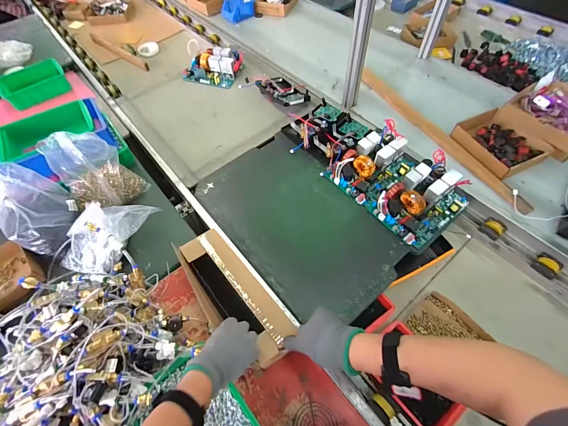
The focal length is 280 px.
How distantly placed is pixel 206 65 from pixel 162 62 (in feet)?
1.086

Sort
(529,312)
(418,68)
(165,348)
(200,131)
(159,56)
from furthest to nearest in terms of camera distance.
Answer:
(159,56), (418,68), (200,131), (529,312), (165,348)

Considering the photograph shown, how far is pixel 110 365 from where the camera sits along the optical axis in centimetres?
52.5

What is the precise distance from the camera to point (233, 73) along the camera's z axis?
1.130 m

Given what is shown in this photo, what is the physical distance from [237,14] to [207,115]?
0.688 metres

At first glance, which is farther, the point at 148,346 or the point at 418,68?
the point at 418,68

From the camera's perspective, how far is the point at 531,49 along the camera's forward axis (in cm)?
122.9

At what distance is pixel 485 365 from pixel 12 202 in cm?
87.5

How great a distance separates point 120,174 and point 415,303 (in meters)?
0.881

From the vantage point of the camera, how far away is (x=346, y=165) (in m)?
0.821

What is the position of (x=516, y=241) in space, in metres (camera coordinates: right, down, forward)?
(0.620, 0.077, 0.755)

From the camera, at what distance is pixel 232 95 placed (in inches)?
42.80

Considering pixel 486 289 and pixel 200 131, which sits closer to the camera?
pixel 486 289

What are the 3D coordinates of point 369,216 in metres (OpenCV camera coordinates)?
(0.234, 0.011, 0.774)

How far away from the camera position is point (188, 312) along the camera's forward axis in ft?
2.232

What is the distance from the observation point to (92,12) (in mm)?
1598

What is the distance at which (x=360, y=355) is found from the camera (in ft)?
1.346

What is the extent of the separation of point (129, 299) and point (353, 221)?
1.890ft

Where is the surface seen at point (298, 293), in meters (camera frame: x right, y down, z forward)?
(0.035, 0.193, 0.681)

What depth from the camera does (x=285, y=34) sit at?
128.0cm

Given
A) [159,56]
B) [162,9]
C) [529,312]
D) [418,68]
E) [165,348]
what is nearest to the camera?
[165,348]

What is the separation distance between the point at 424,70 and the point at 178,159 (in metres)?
0.982

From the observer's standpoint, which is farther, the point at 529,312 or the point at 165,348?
the point at 529,312
